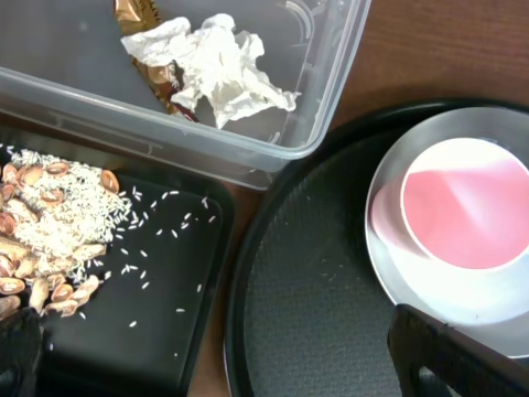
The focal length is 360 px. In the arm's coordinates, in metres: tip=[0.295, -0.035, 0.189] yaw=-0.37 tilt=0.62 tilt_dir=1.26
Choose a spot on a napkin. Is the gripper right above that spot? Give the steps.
Napkin: pixel (224, 66)
Spot straight below the gripper: (227, 283)
Offset right in the image ≈ -0.002 m
Offset up in the image ≈ 0.160 m
Image right, in the arm's axes = (cos(yaw), sin(yaw)) = (cos(-0.37), sin(-0.37)) = (0.932, -0.362)
Image up, in the arm's axes = (-sin(yaw), cos(yaw)) = (0.362, 0.932)
Move = offset right × image right + offset up × image up = -0.002 × (0.932, -0.362) + 0.160 × (0.362, 0.932) = (0.056, 0.150) m
Goal = tip + move = (0.295, -0.035) + (0.056, 0.150) = (0.351, 0.115) m
Length of the move = √(0.056² + 0.150²) = 0.160 m
Lined up (within 0.02 m)? 0.160 ≥ 0.02, so no
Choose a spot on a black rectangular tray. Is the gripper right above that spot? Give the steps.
Black rectangular tray: pixel (164, 298)
Spot straight below the gripper: (227, 283)
Offset right in the image ≈ -0.051 m
Offset up in the image ≈ -0.013 m
Image right, in the arm's axes = (cos(yaw), sin(yaw)) = (cos(-0.37), sin(-0.37)) = (0.932, -0.362)
Image up, in the arm's axes = (-sin(yaw), cos(yaw)) = (0.362, 0.932)
Move = offset right × image right + offset up × image up = -0.051 × (0.932, -0.362) + (-0.013) × (0.362, 0.932) = (-0.052, 0.006) m
Goal = tip + move = (0.295, -0.035) + (-0.052, 0.006) = (0.243, -0.029) m
Length of the move = √((-0.052)² + 0.006²) = 0.052 m
Lined up (within 0.02 m)? 0.052 ≥ 0.02, so no
